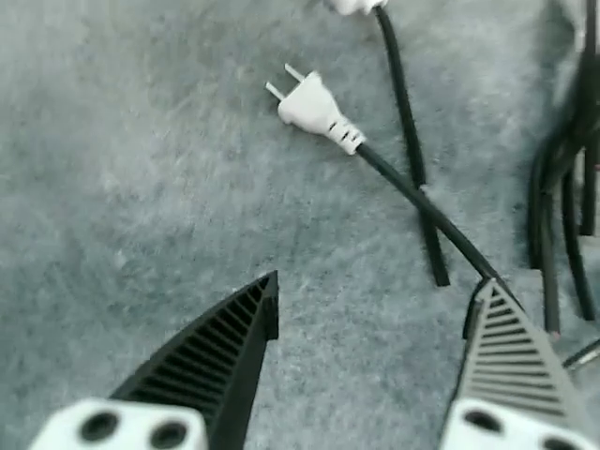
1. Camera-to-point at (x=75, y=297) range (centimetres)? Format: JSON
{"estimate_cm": 18.3}
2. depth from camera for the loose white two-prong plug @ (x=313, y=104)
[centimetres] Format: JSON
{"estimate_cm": 18.4}
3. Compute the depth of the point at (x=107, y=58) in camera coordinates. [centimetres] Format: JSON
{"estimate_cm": 20.9}
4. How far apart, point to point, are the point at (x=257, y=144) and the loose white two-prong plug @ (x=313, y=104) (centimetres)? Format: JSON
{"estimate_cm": 3.1}
